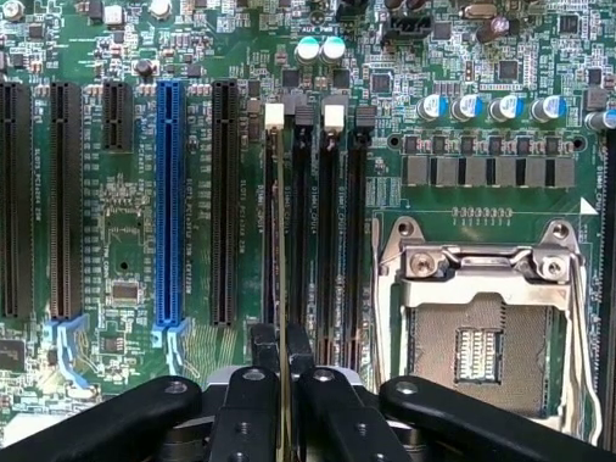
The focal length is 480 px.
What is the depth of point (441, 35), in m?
0.17
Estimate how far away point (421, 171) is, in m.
0.17
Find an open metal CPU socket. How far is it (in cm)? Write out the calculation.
Pixel: (479, 333)
Opposite edges: (378, 323), (586, 328)
Size in the image = √((586 - 378)² + (328 - 323)²) = 208 px
Physical size ≈ 7.4 cm
Distance from the camera = focal length · physical size / size in the image = 480 · 7.4 / 208 = 17.1 cm
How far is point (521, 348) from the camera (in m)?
0.18
